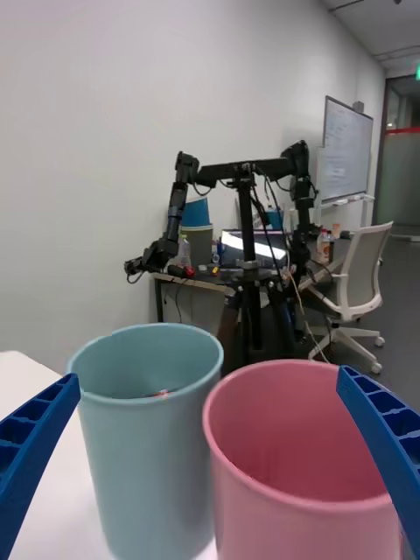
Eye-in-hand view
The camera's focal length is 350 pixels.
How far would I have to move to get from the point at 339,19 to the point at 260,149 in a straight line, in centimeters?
242.5 centimeters

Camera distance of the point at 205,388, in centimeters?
32.4 centimeters

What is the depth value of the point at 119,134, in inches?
65.3 inches

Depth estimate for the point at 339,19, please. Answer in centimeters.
379.8 centimeters

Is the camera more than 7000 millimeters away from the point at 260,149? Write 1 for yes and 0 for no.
0

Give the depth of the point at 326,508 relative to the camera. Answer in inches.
7.7 inches

